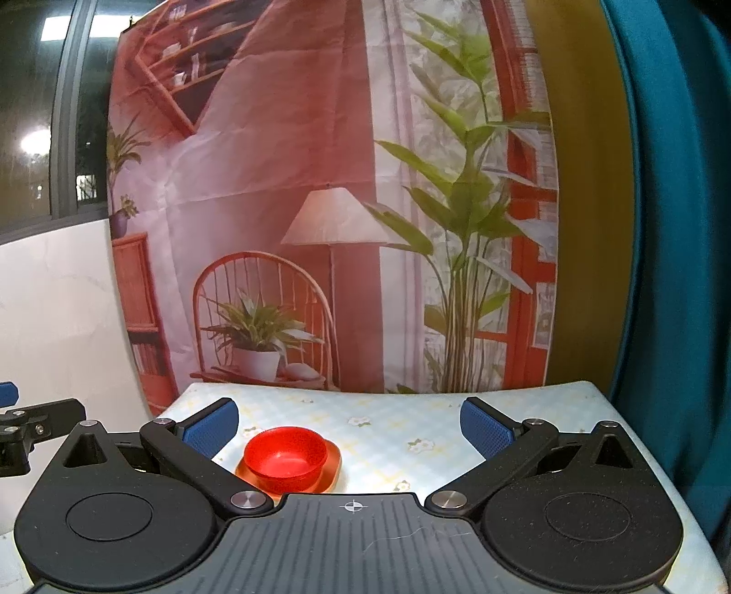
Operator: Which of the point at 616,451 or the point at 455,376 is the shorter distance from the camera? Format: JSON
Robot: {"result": "point at 616,451"}
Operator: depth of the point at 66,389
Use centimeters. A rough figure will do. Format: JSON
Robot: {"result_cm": 85}
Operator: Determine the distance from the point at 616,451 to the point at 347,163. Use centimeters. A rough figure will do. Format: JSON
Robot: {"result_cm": 70}
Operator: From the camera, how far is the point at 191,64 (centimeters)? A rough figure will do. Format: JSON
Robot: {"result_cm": 65}
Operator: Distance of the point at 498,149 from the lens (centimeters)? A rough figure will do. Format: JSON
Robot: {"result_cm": 58}
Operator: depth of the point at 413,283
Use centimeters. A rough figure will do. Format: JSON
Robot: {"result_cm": 71}
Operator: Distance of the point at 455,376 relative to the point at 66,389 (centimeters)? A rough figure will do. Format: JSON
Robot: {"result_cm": 123}
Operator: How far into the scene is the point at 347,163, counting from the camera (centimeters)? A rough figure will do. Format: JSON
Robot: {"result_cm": 66}
